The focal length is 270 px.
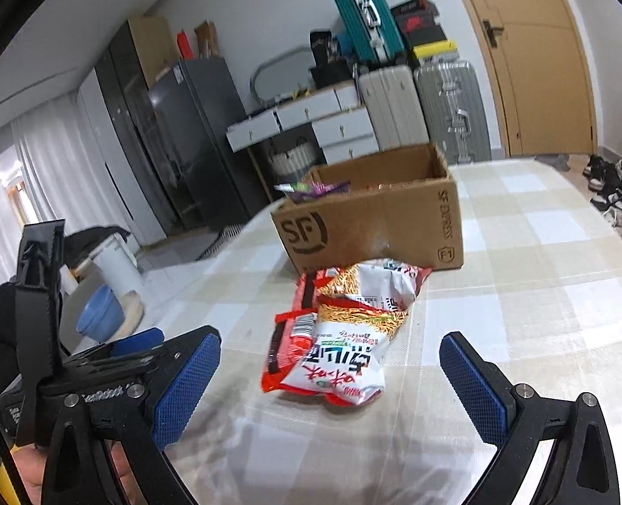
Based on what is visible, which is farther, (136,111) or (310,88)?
(136,111)

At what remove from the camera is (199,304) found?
414 millimetres

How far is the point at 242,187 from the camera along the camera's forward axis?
211.0 cm

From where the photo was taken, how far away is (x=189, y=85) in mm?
1652

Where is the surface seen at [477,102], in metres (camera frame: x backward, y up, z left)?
(-1.140, 0.878, -0.933)

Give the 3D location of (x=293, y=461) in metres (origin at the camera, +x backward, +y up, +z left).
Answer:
(-0.156, -0.156, 0.016)

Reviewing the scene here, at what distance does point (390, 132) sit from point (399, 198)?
1.476 metres

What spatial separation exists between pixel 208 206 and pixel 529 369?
2.520 metres

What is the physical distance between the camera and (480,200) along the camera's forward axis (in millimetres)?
365

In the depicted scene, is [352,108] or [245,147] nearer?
[352,108]

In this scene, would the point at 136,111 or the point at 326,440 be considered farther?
the point at 136,111

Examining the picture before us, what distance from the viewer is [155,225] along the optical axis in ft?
9.640

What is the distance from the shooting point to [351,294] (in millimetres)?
248

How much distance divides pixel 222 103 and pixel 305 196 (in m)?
2.106

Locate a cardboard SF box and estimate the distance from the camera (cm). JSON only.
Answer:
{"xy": [374, 224], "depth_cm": 27.4}

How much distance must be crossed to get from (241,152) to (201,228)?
3.299 feet

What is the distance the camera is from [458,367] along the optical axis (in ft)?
0.273

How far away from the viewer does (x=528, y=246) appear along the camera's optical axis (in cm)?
24.3
